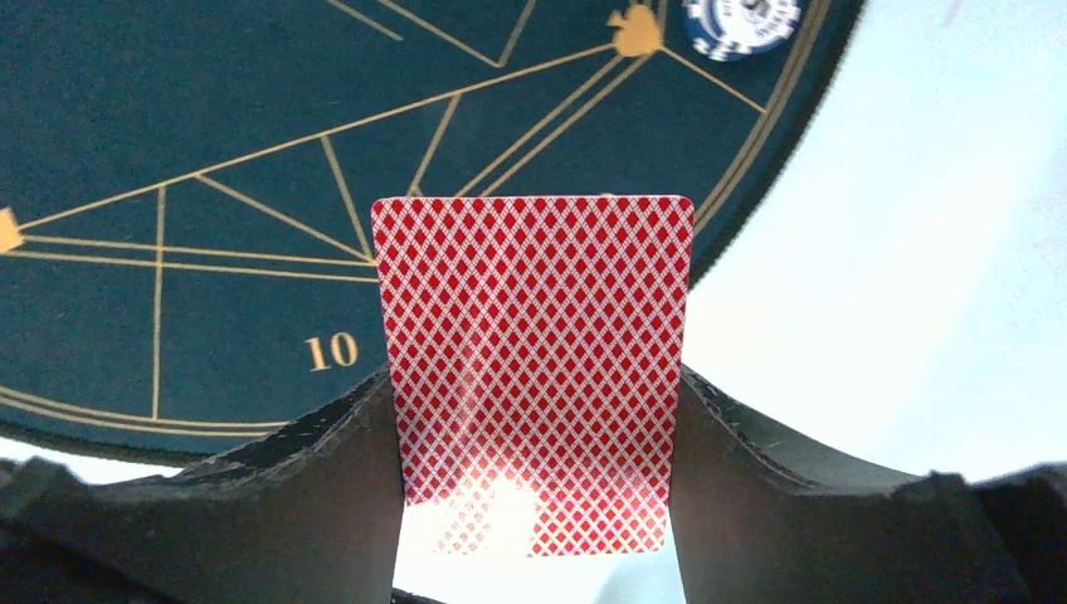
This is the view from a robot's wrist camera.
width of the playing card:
62 millimetres.
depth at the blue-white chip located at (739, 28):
230 millimetres.
